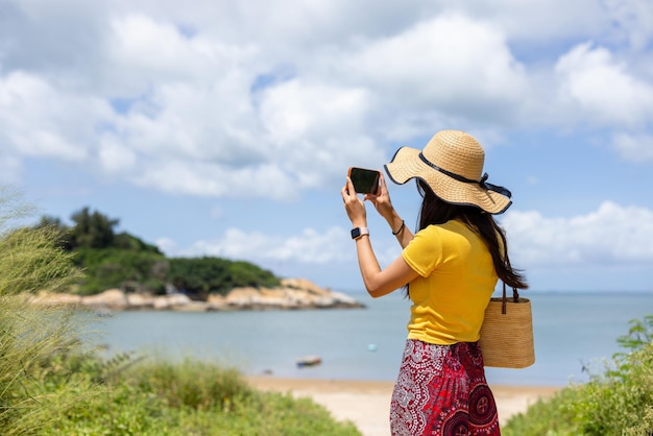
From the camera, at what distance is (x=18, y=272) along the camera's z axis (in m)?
3.27

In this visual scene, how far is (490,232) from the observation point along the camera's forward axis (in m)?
2.58

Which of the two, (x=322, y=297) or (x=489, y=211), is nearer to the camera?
(x=489, y=211)

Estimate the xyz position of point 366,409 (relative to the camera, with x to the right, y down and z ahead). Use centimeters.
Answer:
(58, 276, 965)

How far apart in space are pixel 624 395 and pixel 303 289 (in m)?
50.3

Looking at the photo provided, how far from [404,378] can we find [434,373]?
116mm

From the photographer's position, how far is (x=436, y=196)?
2.60m

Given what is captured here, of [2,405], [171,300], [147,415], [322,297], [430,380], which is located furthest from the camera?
[322,297]

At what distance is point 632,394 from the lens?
3904 mm

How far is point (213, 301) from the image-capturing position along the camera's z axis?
152ft

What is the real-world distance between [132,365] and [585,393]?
453 centimetres

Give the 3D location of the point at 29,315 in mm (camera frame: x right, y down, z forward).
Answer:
(-1374, 451, 3098)

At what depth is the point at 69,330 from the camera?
125 inches

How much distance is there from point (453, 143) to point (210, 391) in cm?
515

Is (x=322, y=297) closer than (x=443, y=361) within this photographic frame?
No

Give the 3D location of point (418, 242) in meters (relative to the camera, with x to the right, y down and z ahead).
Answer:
(0.33, 0.09, 2.41)

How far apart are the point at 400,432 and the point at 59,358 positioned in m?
3.97

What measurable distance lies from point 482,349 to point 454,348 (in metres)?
0.26

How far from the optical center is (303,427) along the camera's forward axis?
641 cm

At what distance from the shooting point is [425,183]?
263 centimetres

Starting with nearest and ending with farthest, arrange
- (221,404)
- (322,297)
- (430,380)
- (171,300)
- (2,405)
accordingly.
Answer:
(430,380), (2,405), (221,404), (171,300), (322,297)

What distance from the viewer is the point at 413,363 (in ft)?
8.16
